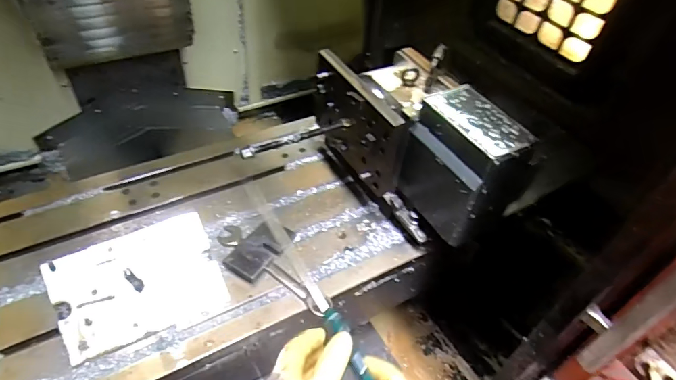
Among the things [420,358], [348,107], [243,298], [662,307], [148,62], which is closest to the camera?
[662,307]

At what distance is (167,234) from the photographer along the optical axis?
83.2cm

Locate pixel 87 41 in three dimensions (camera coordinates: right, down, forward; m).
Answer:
(-0.782, -0.463, 1.362)

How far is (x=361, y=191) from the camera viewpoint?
106.5 centimetres

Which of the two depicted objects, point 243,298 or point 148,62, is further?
point 148,62

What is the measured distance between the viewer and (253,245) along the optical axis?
0.931 meters

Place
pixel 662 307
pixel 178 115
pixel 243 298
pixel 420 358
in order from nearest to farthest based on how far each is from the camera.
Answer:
pixel 662 307, pixel 243 298, pixel 420 358, pixel 178 115

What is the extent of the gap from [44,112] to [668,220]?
5.460ft

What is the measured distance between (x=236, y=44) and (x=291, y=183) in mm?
797

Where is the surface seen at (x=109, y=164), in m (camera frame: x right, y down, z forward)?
(-0.850, -0.094, 1.627)

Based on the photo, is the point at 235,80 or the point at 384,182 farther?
the point at 235,80

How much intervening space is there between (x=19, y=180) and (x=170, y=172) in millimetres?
844

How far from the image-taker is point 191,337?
0.792 meters

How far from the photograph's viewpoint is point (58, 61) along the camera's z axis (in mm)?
1354

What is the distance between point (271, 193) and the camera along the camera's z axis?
105.0cm

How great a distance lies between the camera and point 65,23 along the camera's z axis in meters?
1.285

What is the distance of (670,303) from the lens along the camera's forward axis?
22.39 inches

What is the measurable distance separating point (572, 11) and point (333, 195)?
93.9 centimetres

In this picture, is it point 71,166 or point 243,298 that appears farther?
point 71,166

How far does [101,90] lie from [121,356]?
1.065 m

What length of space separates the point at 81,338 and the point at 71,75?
1007 mm

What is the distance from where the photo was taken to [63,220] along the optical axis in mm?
931

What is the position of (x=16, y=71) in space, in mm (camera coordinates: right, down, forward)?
(-970, -358, 1317)
